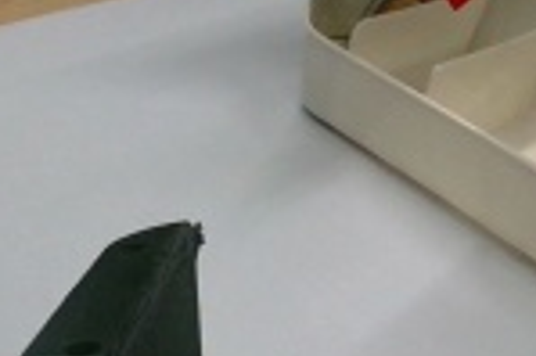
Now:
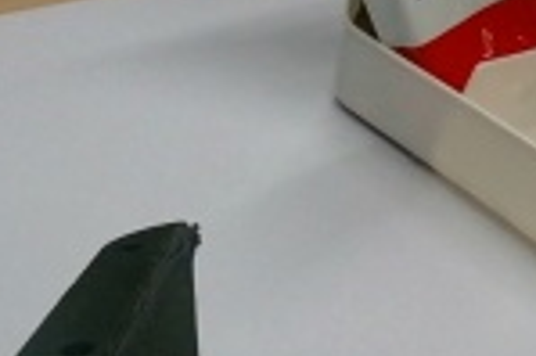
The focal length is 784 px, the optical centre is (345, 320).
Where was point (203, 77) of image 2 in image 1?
[166, 91]
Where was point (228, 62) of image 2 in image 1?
[192, 74]
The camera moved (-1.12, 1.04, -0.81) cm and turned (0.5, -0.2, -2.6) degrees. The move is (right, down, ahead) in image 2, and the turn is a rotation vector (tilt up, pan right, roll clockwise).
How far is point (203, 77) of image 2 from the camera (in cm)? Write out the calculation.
In image 1: (166, 91)
Lens distortion: small
With the camera's turn undone = (166, 91) rotated by (-0.5, 0.2, 2.6) degrees = (180, 91)
Disparity in x = 180 - 203 = -23 px
Pixels from centre = 180 - 345 = -165 px
Depth = (focal length * move right - pixels from centre * move ahead) / disparity = (784 * (-1.12) - (-165) * (-0.81)) / (-23) = (-878.08 - 133.65) / (-23) = -1011.73 / (-23) = 44.0 cm
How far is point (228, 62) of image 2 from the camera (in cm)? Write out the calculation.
In image 1: (192, 74)
Lens distortion: small
With the camera's turn undone = (192, 74) rotated by (-0.5, 0.2, 2.6) degrees = (206, 75)
Disparity in x = 206 - 228 = -22 px
Pixels from centre = 206 - 345 = -139 px
Depth = (focal length * move right - pixels from centre * move ahead) / disparity = (784 * (-1.12) - (-139) * (-0.81)) / (-22) = (-878.08 - 112.59) / (-22) = -990.67 / (-22) = 45.0 cm
